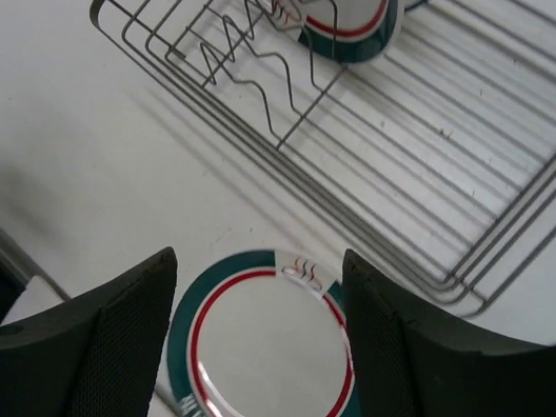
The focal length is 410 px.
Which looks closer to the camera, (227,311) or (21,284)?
(227,311)

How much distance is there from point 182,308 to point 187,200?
0.11 metres

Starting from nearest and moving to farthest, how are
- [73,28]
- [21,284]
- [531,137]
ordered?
[531,137] < [21,284] < [73,28]

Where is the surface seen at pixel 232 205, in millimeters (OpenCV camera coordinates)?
(-47, -3, 425)

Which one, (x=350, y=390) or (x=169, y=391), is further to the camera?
(x=169, y=391)

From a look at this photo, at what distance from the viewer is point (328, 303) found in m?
0.38

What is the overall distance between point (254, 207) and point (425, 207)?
0.16 meters

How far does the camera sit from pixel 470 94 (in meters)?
0.38

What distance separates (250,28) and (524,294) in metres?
0.37

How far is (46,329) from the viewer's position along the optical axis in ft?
0.25

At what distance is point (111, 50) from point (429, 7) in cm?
36.3

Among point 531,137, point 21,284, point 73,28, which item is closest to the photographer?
point 531,137

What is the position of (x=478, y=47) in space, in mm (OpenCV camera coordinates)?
(187, -150, 383)

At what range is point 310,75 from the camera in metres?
0.42

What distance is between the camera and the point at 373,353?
0.10m

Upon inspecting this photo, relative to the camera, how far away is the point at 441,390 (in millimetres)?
59

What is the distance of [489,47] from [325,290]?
0.888 feet

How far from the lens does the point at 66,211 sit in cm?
48.1

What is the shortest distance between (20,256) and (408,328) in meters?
0.53

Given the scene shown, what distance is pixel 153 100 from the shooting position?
470 mm

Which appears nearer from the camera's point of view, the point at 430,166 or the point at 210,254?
the point at 430,166

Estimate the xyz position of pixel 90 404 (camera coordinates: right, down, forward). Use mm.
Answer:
(-37, 39, 80)

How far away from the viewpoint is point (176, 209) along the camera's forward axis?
0.44 metres
